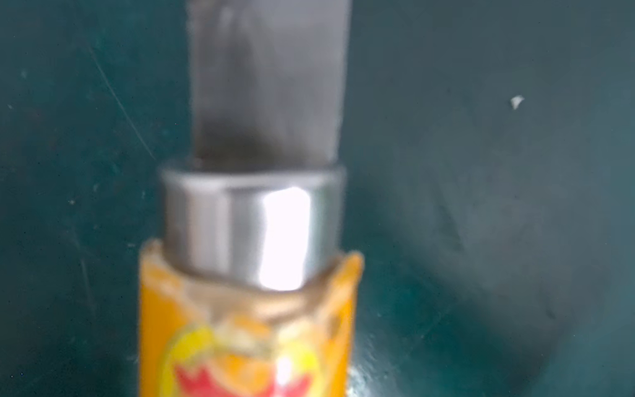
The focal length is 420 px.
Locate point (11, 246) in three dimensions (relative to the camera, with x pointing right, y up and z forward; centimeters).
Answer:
(-7.2, -1.0, 8.5)

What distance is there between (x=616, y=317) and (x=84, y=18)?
20.9 cm

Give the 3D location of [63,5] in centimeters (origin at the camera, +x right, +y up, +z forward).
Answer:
(-6.3, 4.5, 9.5)

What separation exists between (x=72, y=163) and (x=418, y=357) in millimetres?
117

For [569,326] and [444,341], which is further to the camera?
[569,326]

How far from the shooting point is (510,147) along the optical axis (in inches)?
6.44

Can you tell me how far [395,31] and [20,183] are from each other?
0.118 meters

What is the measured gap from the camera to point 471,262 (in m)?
0.152

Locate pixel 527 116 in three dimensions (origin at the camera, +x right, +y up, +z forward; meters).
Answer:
(0.071, 0.026, 0.168)

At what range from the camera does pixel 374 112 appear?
0.451 ft

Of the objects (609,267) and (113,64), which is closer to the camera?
(113,64)

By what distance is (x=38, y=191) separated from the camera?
8.9 cm

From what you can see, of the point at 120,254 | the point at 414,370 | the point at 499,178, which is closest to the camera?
the point at 120,254

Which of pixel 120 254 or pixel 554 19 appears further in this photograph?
pixel 554 19

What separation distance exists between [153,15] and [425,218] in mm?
100

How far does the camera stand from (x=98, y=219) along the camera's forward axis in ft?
0.312

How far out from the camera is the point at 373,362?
0.132m

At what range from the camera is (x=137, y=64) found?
0.103 m

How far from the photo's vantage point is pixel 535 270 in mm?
166

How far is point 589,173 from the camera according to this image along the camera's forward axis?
0.596 feet

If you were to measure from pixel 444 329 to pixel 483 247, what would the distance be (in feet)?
0.098

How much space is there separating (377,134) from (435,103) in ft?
0.081

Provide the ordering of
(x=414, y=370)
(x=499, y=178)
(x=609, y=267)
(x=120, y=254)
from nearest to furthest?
(x=120, y=254) < (x=414, y=370) < (x=499, y=178) < (x=609, y=267)
